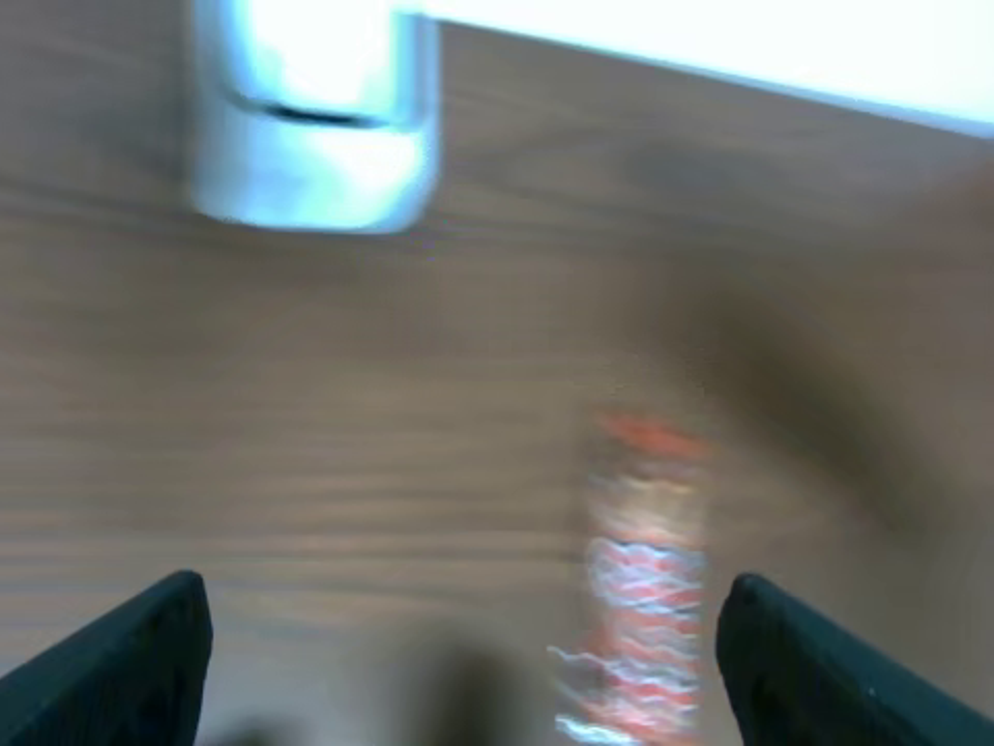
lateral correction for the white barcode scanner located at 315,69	left
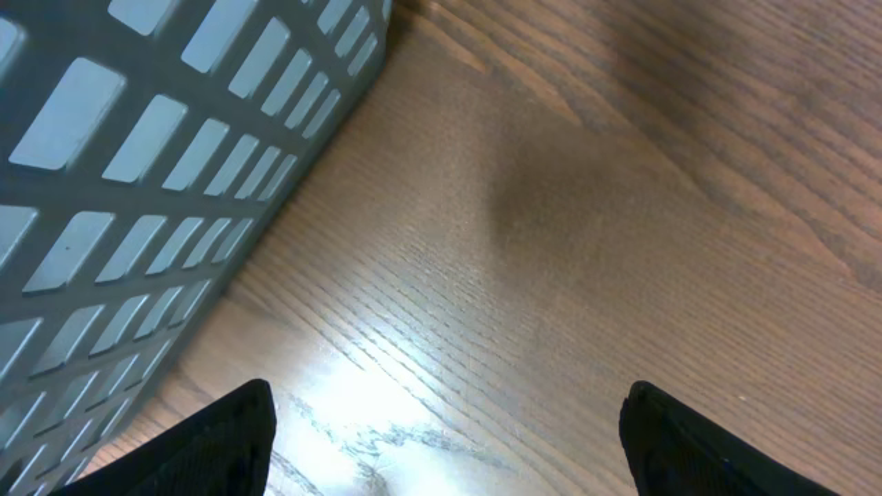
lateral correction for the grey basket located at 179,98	left
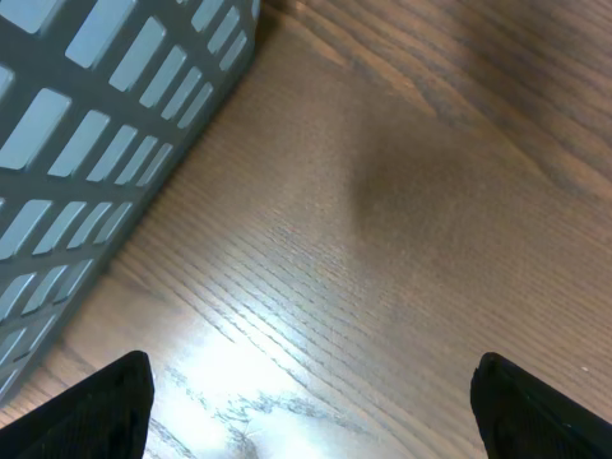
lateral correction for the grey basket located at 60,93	left
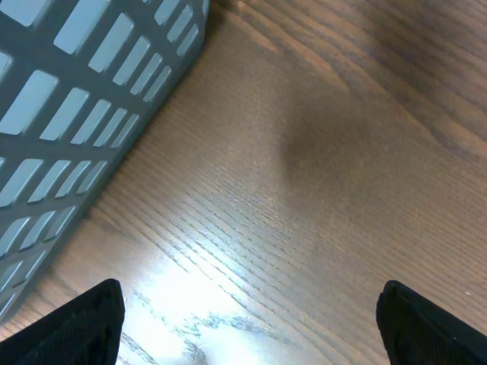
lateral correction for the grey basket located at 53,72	left
